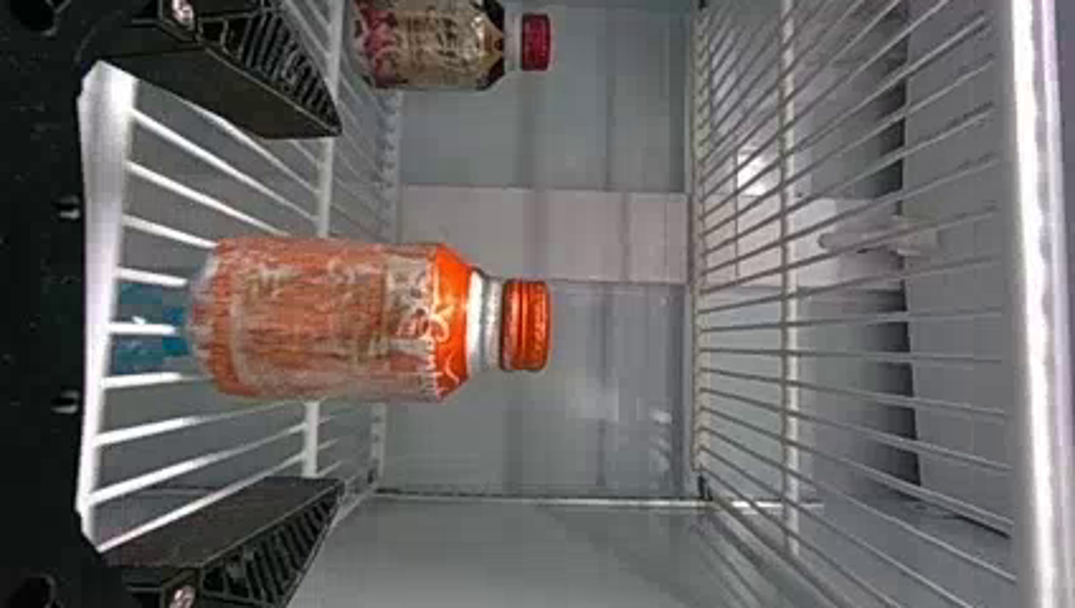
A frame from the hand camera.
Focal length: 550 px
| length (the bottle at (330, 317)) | 12.8 cm |
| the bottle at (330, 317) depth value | 19.5 cm |
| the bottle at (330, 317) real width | 5.8 cm |
